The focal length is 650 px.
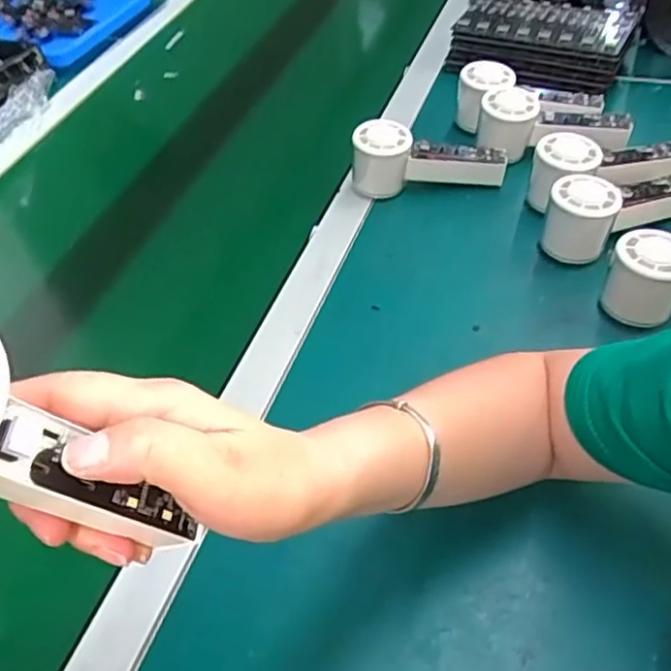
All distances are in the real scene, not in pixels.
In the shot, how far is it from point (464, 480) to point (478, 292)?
24.9 centimetres

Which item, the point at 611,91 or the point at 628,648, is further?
the point at 611,91

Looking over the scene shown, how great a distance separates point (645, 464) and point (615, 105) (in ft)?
1.90

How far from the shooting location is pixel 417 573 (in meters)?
0.42

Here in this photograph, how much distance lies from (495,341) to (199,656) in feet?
1.05

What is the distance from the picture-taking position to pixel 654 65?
0.79 m

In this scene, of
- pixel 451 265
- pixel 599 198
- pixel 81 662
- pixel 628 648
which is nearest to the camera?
pixel 628 648

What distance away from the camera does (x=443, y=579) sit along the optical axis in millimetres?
415

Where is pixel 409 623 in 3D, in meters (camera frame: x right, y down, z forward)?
(0.046, 0.176, 0.403)

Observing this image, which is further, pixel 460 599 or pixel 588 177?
pixel 588 177

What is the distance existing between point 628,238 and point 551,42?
1.222 feet

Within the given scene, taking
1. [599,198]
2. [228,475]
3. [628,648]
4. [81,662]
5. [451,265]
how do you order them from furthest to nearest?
1. [451,265]
2. [599,198]
3. [81,662]
4. [628,648]
5. [228,475]

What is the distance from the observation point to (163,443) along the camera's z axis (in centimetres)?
21.8

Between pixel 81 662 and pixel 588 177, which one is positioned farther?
pixel 588 177

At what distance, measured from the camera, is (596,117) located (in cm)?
66.9

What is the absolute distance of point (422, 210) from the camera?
25.77 inches

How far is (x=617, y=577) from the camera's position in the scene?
403mm

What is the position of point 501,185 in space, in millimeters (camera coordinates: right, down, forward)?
(169, -153, 661)

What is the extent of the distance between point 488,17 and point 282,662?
0.75 meters

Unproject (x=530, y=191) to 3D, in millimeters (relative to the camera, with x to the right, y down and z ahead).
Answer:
(189, -140, 629)

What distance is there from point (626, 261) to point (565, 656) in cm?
28.4

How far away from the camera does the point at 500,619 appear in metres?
0.40

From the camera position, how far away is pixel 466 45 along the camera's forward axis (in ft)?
2.63
